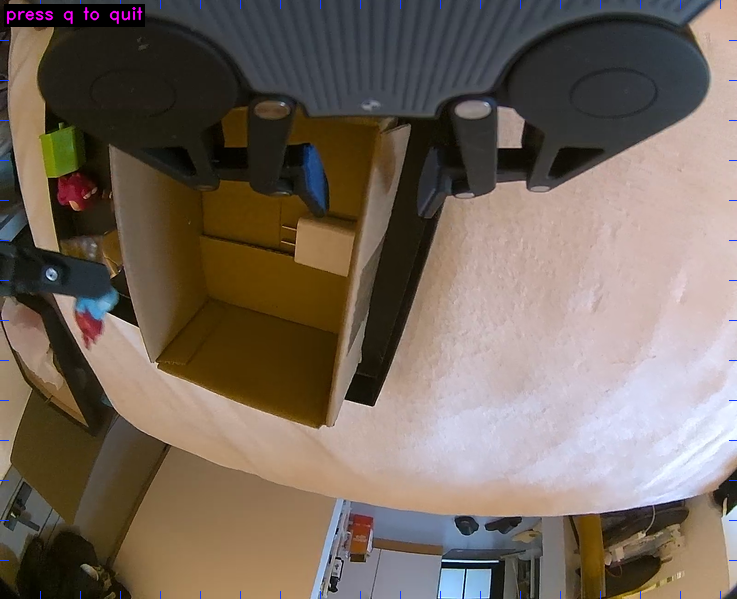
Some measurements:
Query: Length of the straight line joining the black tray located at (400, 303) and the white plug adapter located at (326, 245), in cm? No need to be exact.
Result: Approx. 8 cm.
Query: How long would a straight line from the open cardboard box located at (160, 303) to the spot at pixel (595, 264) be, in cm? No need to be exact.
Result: Approx. 34 cm.
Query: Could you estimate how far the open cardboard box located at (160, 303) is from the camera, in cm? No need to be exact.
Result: Approx. 23 cm.
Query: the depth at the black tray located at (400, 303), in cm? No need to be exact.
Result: Approx. 27 cm.
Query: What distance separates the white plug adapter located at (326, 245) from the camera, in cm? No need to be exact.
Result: Approx. 23 cm.
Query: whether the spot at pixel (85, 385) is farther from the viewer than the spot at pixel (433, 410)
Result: Yes.
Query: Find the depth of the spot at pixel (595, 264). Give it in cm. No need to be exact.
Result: Approx. 23 cm.
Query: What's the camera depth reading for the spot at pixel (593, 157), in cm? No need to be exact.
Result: Approx. 7 cm.
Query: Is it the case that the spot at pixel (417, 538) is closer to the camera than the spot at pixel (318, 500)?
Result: No.
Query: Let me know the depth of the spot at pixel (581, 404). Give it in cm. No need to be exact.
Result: Approx. 32 cm.
